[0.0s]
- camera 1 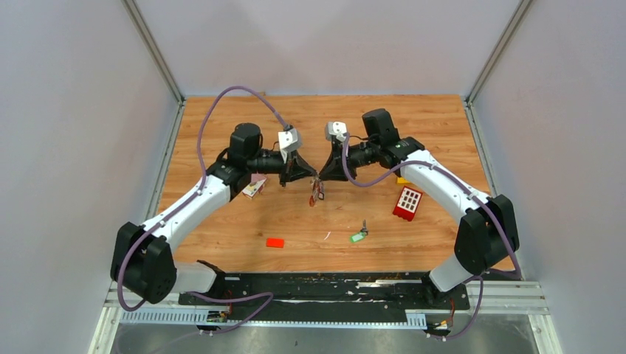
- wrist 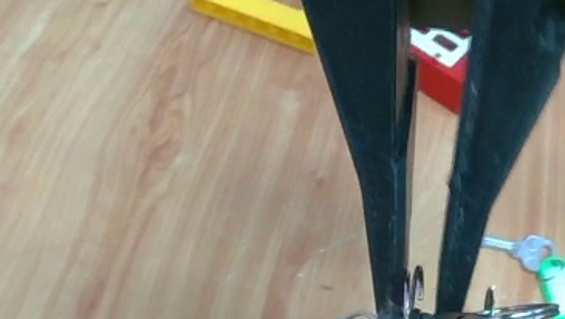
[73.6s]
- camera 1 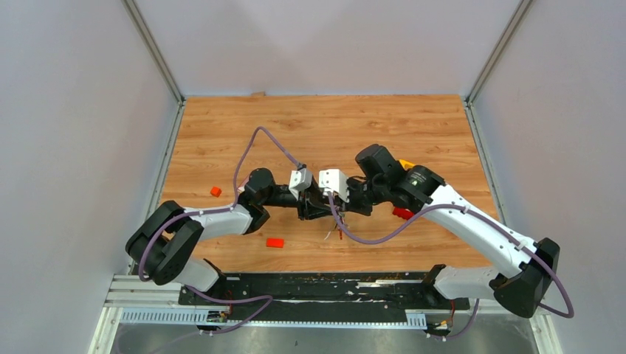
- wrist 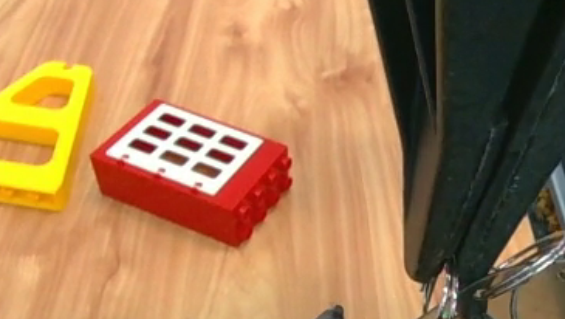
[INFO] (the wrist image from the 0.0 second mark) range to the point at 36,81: 48.1 centimeters
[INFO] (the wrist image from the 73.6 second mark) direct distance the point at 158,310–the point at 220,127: 12.2 centimeters
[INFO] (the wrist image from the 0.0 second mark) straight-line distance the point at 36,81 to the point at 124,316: 18.0 centimeters
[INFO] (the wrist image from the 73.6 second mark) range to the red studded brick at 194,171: 40.5 centimeters
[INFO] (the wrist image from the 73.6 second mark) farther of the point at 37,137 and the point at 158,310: The point at 37,137
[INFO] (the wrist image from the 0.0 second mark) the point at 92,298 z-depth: 39.2 centimeters
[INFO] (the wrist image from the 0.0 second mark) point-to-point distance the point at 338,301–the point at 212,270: 7.5 centimeters
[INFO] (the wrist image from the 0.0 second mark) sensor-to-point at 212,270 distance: 39.7 centimeters
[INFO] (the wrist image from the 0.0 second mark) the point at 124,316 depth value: 38.4 centimeters
